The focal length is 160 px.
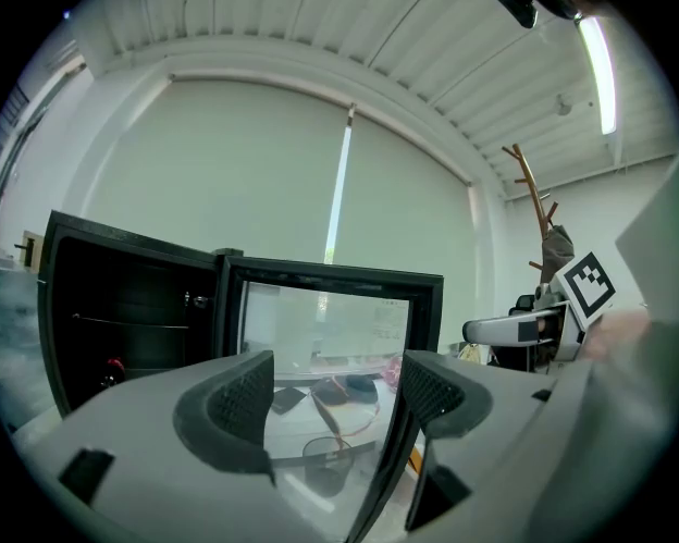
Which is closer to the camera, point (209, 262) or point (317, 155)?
point (209, 262)

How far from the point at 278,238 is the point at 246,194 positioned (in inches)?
12.57

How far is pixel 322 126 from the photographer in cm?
99.5

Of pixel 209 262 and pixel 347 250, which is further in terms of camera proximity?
pixel 347 250

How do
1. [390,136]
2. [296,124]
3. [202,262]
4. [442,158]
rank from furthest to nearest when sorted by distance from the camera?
[442,158] → [390,136] → [296,124] → [202,262]

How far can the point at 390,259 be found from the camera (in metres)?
1.11

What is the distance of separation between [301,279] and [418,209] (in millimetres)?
1353

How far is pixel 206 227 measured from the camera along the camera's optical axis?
711mm

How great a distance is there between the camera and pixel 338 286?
263 millimetres

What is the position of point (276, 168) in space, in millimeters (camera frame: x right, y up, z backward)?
(-380, 628, -866)

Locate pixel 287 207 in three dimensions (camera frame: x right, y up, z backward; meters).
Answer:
(-0.296, 0.368, -0.882)

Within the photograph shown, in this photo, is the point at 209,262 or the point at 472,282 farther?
the point at 472,282

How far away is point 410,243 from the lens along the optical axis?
119.6 centimetres

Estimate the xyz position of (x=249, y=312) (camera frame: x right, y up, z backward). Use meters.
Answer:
(-0.182, -0.084, -0.304)

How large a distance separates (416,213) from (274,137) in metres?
1.20

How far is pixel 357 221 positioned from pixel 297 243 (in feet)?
1.36

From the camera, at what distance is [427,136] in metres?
1.28

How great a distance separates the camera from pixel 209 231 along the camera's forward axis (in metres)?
0.72

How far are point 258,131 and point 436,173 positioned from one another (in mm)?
1701

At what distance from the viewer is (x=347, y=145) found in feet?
3.48

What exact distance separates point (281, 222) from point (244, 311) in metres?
0.68

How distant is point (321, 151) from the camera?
0.98 meters

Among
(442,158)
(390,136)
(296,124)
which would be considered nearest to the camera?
(296,124)
